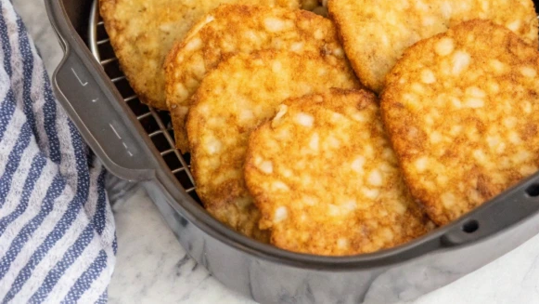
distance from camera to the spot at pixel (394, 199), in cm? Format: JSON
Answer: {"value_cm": 59.3}
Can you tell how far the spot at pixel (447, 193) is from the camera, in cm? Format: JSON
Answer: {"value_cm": 58.3}
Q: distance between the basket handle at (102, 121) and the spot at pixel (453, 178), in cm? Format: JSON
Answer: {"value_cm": 14.2}
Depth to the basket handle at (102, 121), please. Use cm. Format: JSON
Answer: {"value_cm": 57.0}
